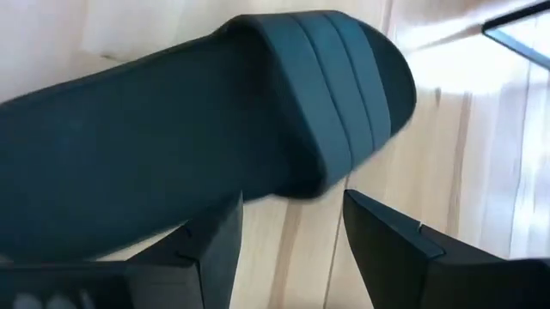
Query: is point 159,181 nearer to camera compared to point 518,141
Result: yes
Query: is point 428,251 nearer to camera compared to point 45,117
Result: yes
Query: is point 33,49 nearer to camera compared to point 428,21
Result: yes
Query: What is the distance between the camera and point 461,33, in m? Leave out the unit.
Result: 0.252
